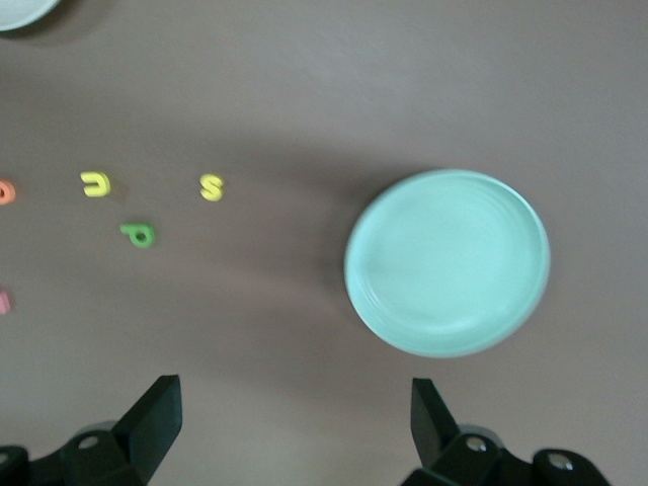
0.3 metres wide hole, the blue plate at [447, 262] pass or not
Yep

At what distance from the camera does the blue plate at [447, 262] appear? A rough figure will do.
0.41 metres

